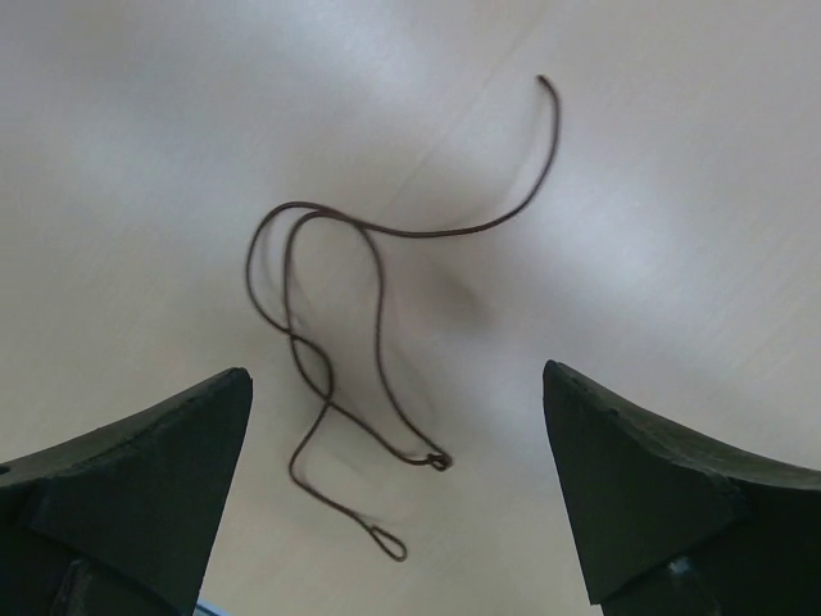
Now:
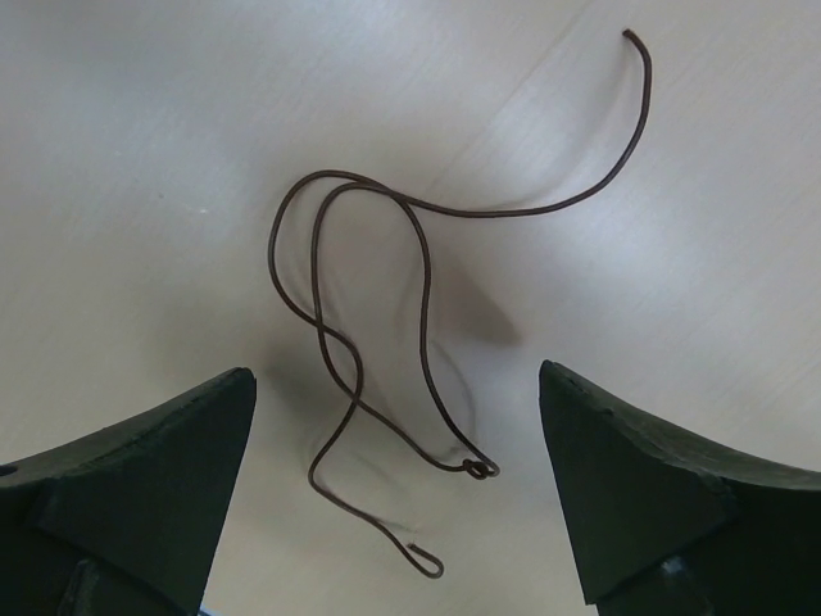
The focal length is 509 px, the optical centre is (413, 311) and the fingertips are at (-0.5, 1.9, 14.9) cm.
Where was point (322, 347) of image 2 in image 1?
[294, 355]
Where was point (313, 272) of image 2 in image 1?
[285, 288]
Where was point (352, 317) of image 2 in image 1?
[322, 326]
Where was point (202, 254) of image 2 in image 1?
[191, 275]
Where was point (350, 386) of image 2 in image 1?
[322, 389]
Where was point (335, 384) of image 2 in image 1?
[308, 387]
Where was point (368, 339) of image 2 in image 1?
[338, 346]
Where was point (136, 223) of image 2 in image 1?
[136, 251]
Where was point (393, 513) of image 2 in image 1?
[368, 506]
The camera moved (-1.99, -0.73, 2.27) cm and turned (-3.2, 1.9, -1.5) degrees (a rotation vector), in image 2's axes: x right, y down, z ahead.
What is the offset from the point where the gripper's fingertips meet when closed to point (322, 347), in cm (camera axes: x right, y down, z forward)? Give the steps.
Match in image 1: (294, 355)
Lens distortion: small
Corrected for the turn = (294, 355) rotated by (3.2, -1.9, 1.5) degrees = (276, 323)
Parallax in x = 276 - 322 = -46 px
Pixels from centre = 276 - 413 = -137 px
Depth = (focal length * move right - pixels from centre * move ahead) / parallax = (509 * (-1.99) - (-137) * 2.27) / (-46) = (-1012.91 - (-310.99)) / (-46) = -701.92 / (-46) = 15.3 cm
Right of the camera = (x - centre x) * depth / focal length = (322 - 413) * 15.3 / 509 = -2.7 cm
Down from the camera = (y - centre y) * depth / focal length = (347 - 311) * 15.3 / 509 = 1.1 cm
From the fingertips = (right, down, depth) - fingertips = (-2.7, 1.1, 15.3) - (-0.5, 1.9, 14.9) = (-2.2, -0.8, 0.4) cm
Would closing now pinch that exact spot? maybe
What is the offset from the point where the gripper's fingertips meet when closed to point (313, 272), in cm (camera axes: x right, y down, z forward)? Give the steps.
Match in image 1: (285, 288)
Lens distortion: small
Corrected for the turn = (285, 288) rotated by (3.2, -1.9, 1.5) degrees = (267, 255)
Parallax in x = 267 - 313 = -46 px
Pixels from centre = 267 - 413 = -146 px
Depth = (focal length * move right - pixels from centre * move ahead) / parallax = (509 * (-1.99) - (-146) * 2.27) / (-46) = (-1012.91 - (-331.42)) / (-46) = -681.49 / (-46) = 14.8 cm
Right of the camera = (x - centre x) * depth / focal length = (313 - 413) * 14.8 / 509 = -2.9 cm
Down from the camera = (y - centre y) * depth / focal length = (272 - 311) * 14.8 / 509 = -1.1 cm
From the fingertips = (right, down, depth) - fingertips = (-2.9, -1.1, 14.8) - (-0.5, 1.9, 14.9) = (-2.4, -3.0, -0.1) cm
Would closing now pinch that exact spot? no
